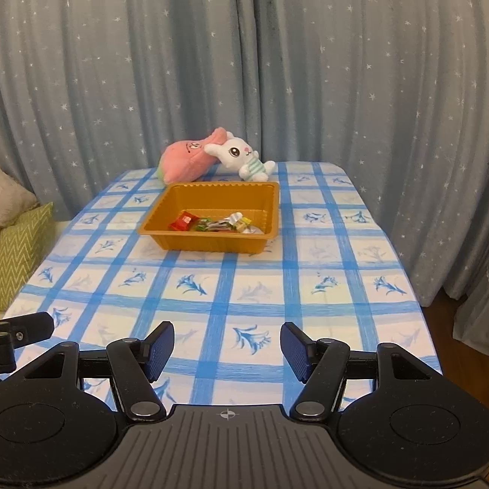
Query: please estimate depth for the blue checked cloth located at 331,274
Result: 48.3 cm
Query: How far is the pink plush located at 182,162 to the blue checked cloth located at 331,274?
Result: 50.5 cm
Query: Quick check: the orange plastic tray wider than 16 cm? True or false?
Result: true
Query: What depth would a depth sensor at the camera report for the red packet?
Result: 61.7 cm
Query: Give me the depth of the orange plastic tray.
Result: 67.1 cm
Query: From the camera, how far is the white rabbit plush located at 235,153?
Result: 70.7 cm
